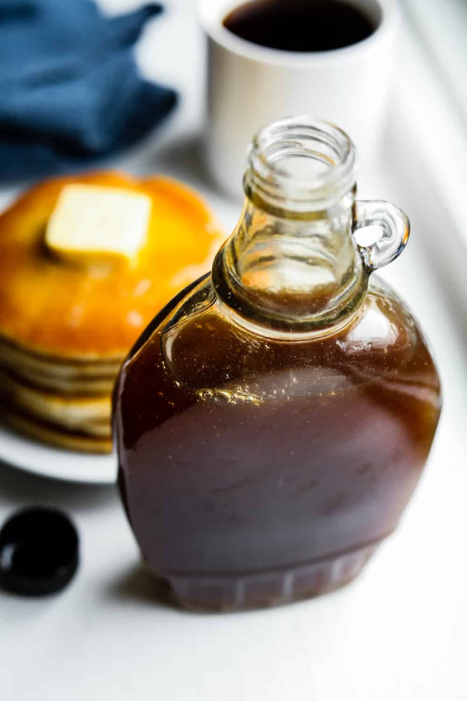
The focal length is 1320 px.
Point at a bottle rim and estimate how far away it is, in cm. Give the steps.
Position in the image: (291, 150)
Opposite edges: (245, 174), (354, 155)
Apparent span = √((354 − 245)² + (174 − 155)²) = 111 px
True span ≈ 2.8 cm
Depth = focal length × true span / apparent span = 1320 × 2.8 / 111 = 33.3 cm
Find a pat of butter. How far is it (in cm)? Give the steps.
Position in the image: (97, 223)
Opposite edges: (47, 227), (148, 218)
Apparent span = √((148 − 47)² + (227 − 218)²) = 101 px
True span ≈ 3.8 cm
Depth = focal length × true span / apparent span = 1320 × 3.8 / 101 = 49.7 cm
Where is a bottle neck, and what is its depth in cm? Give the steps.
Position in the image: (294, 233)
Opposite edges: (286, 334), (305, 118)
Apparent span = √((305 − 286)² + (334 − 118)²) = 217 px
True span ≈ 5.8 cm
Depth = focal length × true span / apparent span = 1320 × 5.8 / 217 = 35.3 cm
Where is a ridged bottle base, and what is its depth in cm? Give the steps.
Position in the image: (266, 584)
Opposite edges: (172, 597), (363, 566)
Apparent span = √((363 − 172)² + (597 − 566)²) = 193 px
True span ≈ 6.6 cm
Depth = focal length × true span / apparent span = 1320 × 6.6 / 193 = 45.1 cm
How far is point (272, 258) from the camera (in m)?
0.354
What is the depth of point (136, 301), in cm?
48.3
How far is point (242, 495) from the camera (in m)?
0.388
